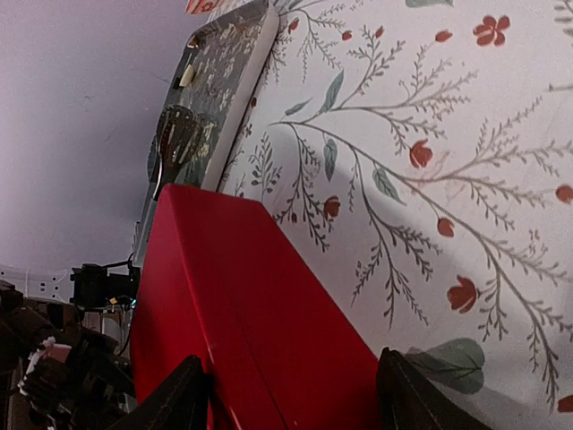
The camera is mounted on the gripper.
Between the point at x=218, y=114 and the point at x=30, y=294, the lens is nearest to the point at x=218, y=114.
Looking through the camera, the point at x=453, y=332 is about nine centimetres away.
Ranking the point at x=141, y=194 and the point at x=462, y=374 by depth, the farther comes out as the point at x=141, y=194.
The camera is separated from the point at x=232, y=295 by twelve centimetres.
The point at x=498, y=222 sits eight centimetres from the camera.
